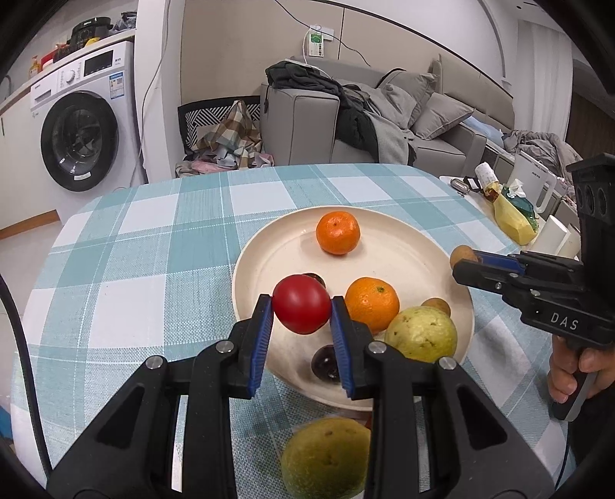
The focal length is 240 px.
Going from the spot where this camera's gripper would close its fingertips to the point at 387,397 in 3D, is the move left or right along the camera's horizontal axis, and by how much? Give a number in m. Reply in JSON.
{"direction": "right", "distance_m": 0.025}

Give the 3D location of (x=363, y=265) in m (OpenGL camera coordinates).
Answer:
(0.058, -0.024, -0.214)

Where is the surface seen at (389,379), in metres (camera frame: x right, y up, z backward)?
(0.027, -0.043, -0.060)

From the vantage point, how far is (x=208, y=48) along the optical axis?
0.990 m

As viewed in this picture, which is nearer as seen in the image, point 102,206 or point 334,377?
point 334,377

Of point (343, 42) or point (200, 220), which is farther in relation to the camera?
point (343, 42)

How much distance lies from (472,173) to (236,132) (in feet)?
5.157

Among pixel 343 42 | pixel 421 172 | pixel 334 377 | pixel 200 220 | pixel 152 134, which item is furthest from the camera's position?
pixel 343 42

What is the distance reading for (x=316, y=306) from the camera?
0.107m

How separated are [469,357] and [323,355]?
0.136 metres

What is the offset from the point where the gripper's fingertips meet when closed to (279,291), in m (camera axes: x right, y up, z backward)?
(-0.010, 0.009, 0.017)

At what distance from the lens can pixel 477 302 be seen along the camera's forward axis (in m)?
0.190

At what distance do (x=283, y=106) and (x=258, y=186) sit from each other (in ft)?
2.285

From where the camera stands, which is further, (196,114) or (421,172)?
(196,114)

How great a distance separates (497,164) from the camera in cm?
87.2

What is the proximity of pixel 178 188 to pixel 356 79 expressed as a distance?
1.496 m

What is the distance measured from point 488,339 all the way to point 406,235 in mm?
141

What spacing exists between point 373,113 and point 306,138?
0.399 meters

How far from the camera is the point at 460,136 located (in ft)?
3.863

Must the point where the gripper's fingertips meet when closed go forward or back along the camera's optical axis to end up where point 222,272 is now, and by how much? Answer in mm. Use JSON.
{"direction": "forward", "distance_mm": 68}

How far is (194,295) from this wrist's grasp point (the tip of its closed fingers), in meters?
0.098

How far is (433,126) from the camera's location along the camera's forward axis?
44.34 inches

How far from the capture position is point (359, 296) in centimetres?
14.9

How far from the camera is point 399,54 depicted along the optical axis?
1.253m

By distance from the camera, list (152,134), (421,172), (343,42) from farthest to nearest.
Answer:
(343,42)
(152,134)
(421,172)

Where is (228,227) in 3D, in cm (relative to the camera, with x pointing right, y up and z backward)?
(-7.9, 1.3, -24.6)

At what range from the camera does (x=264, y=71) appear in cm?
120.4
